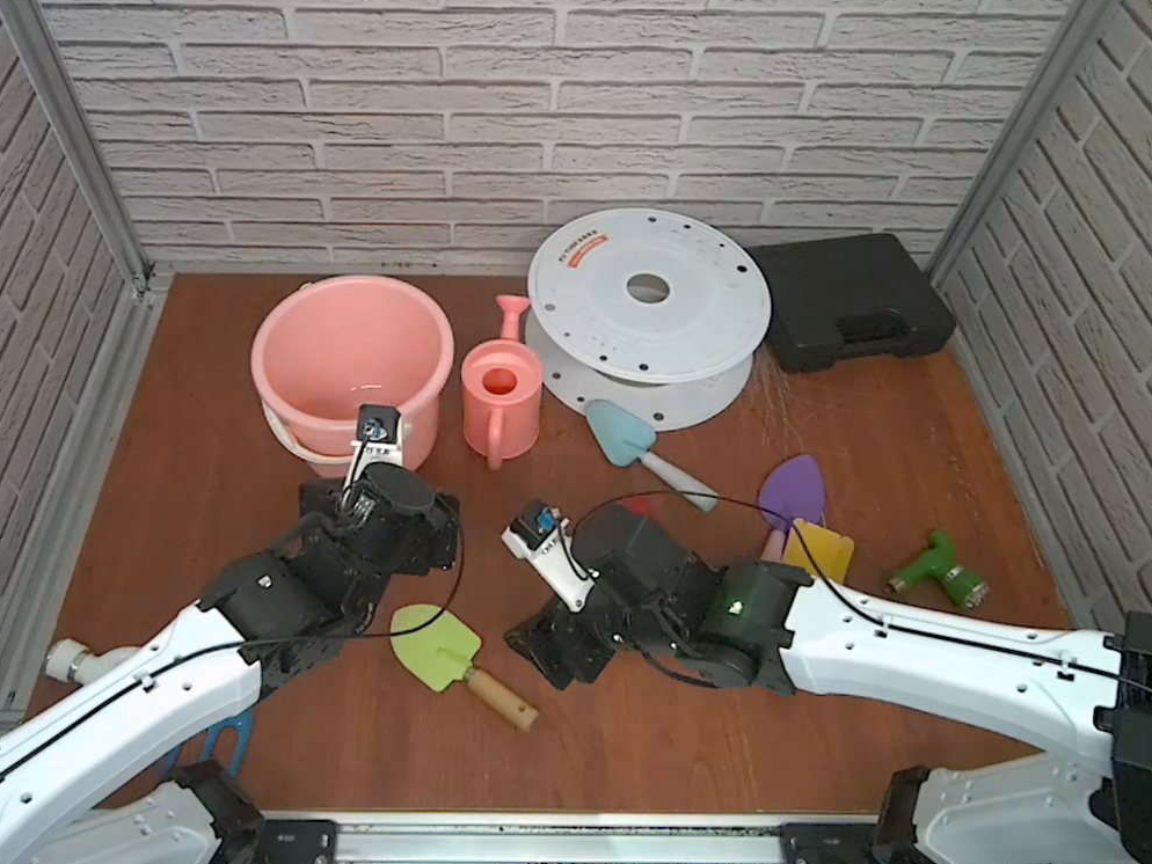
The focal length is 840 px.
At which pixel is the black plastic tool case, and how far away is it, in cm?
(836, 299), 108.1 cm
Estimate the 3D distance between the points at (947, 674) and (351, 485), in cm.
38.7
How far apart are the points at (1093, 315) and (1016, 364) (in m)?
0.154
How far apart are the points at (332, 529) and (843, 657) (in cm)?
34.6
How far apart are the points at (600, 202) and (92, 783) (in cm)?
92.3
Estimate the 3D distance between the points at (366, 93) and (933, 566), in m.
0.859
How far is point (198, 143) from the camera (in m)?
1.096
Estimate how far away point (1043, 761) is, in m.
0.552
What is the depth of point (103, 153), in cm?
111.0
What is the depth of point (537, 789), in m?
0.804
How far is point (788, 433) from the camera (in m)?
1.059
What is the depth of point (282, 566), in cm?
58.1
